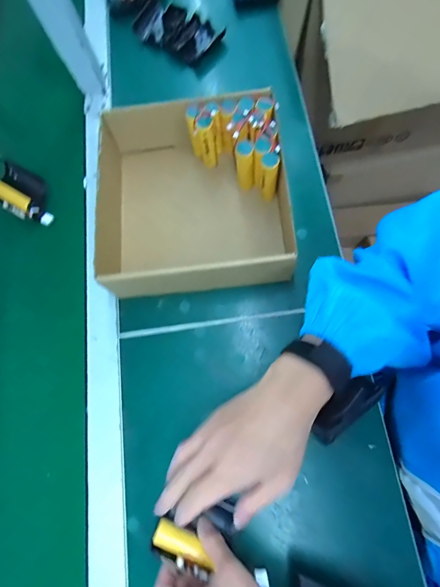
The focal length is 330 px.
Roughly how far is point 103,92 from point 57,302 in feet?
1.133

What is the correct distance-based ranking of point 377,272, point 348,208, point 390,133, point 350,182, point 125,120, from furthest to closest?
point 348,208, point 350,182, point 390,133, point 125,120, point 377,272

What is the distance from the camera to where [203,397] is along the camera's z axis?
40.9 cm

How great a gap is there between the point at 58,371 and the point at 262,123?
1.401ft

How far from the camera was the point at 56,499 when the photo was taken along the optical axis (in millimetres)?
458

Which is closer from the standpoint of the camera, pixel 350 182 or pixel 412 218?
pixel 412 218

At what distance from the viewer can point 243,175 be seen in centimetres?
45.9

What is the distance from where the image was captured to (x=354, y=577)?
1.087 feet

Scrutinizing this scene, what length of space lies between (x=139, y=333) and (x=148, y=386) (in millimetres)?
66

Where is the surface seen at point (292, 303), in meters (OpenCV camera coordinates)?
(0.092, 0.014, 0.420)

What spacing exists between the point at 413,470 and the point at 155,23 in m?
0.733

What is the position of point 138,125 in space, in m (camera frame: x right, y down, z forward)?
(-0.113, -0.232, 0.461)

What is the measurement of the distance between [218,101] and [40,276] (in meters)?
0.352

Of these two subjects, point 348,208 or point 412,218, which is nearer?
point 412,218

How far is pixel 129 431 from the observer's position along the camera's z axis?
39.0 cm

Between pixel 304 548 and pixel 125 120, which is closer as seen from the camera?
pixel 304 548

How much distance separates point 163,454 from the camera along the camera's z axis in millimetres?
389

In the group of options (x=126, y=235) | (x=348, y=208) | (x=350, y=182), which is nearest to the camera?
(x=126, y=235)

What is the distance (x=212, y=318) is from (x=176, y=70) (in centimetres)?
43.1

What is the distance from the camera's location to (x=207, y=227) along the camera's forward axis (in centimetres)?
52.1

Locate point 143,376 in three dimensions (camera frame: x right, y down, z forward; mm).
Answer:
(-96, 104, 409)

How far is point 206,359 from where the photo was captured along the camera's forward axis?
1.364 ft

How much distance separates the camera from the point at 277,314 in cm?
41.8
